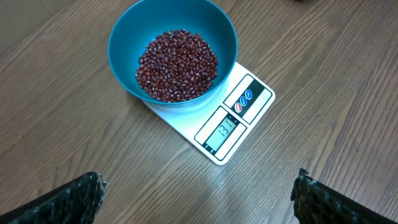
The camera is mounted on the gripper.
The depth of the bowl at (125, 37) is 28.5 centimeters.
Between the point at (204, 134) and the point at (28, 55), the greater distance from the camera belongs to the point at (28, 55).
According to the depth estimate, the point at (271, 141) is 32.4 centimeters from the camera.
